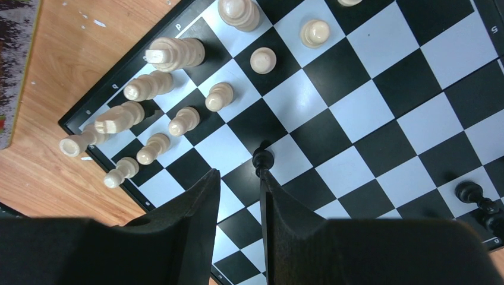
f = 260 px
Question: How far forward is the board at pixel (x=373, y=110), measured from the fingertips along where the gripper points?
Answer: 1.7 inches

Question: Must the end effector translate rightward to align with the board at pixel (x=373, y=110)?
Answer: yep

